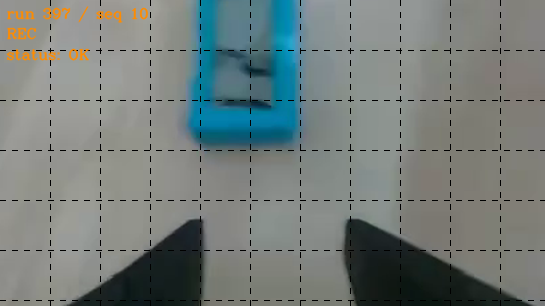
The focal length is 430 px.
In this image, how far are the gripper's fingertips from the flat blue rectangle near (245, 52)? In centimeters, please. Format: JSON {"result_cm": 5.8}
